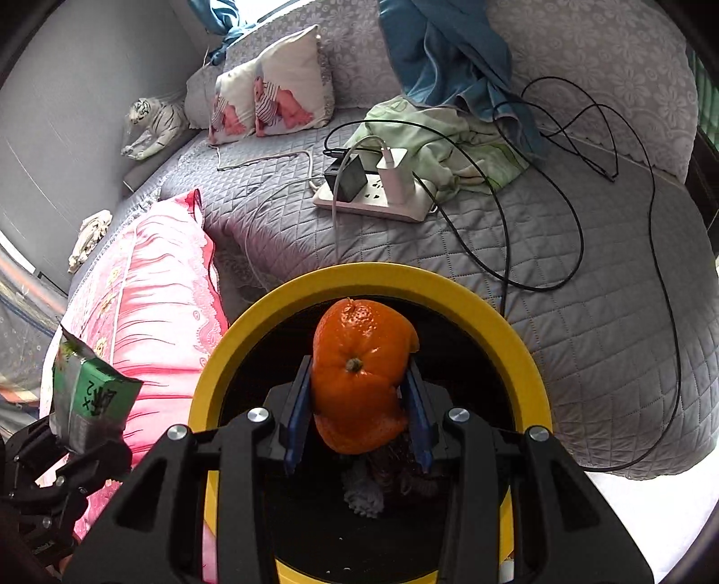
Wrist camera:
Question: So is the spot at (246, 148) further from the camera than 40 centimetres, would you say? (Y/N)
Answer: Y

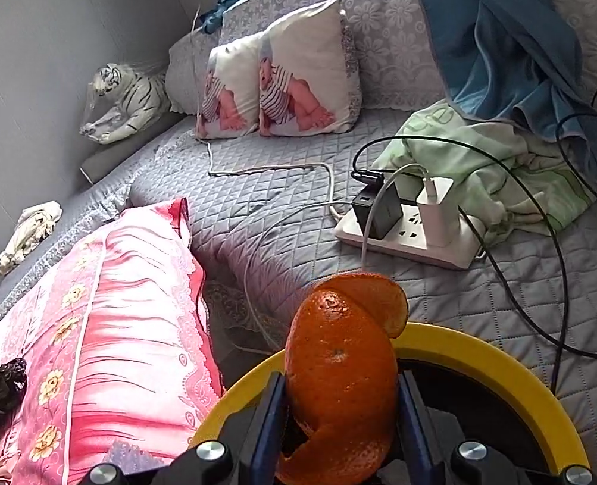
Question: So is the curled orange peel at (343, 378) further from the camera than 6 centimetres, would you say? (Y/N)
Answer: Y

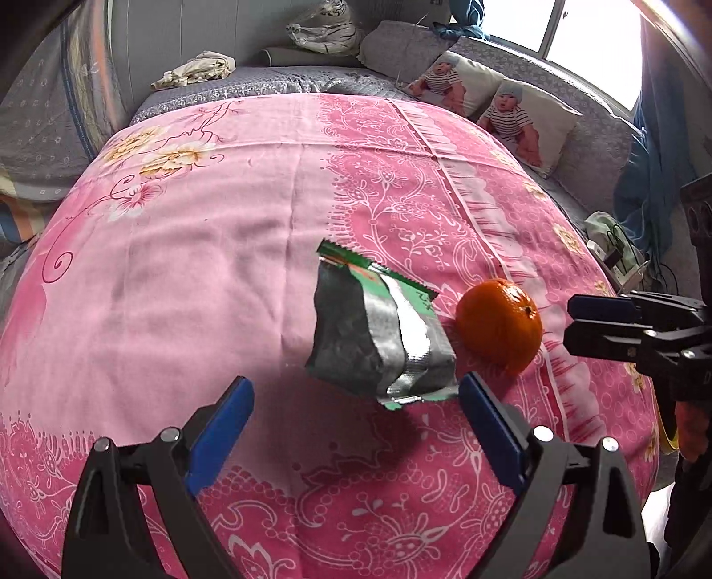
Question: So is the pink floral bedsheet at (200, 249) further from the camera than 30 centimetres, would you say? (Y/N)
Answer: N

